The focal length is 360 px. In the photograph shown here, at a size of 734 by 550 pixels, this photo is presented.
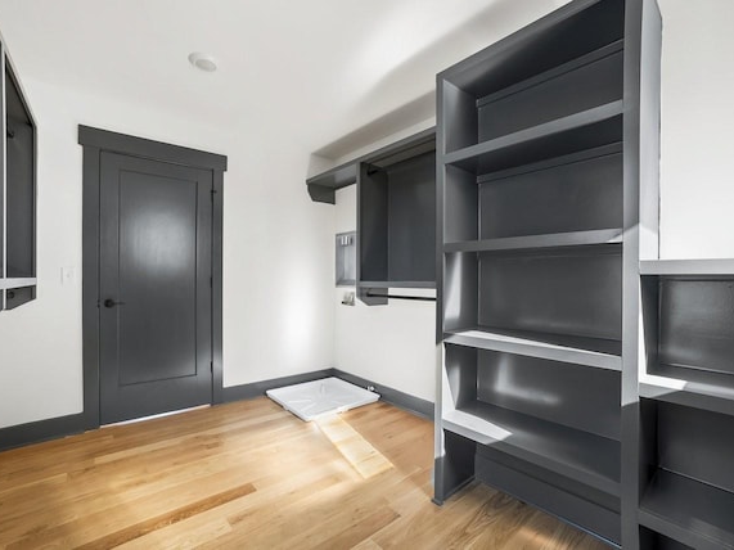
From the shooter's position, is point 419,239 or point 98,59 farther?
point 419,239

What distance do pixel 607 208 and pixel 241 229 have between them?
2787mm

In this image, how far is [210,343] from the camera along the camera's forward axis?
316 cm

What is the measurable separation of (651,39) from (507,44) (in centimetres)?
52

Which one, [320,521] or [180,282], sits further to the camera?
[180,282]

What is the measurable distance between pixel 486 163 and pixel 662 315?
103 centimetres

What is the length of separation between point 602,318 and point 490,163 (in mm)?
918

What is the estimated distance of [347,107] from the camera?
281 cm

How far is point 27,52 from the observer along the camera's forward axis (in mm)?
2070

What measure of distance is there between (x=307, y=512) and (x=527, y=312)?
1.50 m

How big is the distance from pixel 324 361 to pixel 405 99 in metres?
2.66

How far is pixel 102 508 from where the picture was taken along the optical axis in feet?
5.73

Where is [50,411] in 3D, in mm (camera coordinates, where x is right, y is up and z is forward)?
(-2219, -960, 2461)

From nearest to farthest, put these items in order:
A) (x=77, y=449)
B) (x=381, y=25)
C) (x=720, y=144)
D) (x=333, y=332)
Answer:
(x=720, y=144) < (x=381, y=25) < (x=77, y=449) < (x=333, y=332)

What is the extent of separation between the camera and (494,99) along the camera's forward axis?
2.06m

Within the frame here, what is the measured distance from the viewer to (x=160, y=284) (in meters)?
2.93

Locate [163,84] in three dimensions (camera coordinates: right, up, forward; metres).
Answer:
(-1.40, 1.31, 2.45)

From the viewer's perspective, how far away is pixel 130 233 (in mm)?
2787

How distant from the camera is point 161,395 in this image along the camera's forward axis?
2.92 metres

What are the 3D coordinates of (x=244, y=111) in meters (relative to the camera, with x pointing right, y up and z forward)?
(-0.98, 1.31, 2.86)

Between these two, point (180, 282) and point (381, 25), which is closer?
point (381, 25)

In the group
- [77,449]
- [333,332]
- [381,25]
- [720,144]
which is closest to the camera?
[720,144]

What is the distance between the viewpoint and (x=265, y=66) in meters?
2.25
